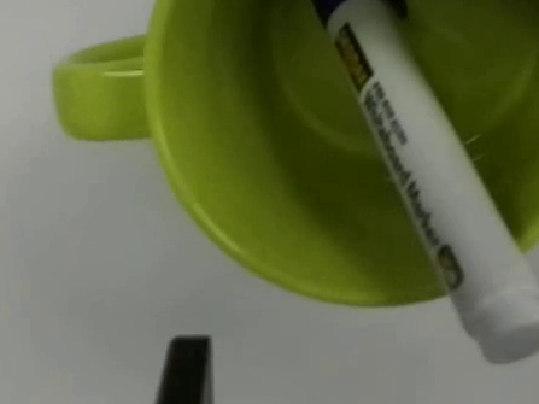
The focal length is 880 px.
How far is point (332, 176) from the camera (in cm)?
23.1
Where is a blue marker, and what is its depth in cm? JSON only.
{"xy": [420, 150], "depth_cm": 16.9}
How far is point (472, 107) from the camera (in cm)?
24.5
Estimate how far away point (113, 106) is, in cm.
19.0
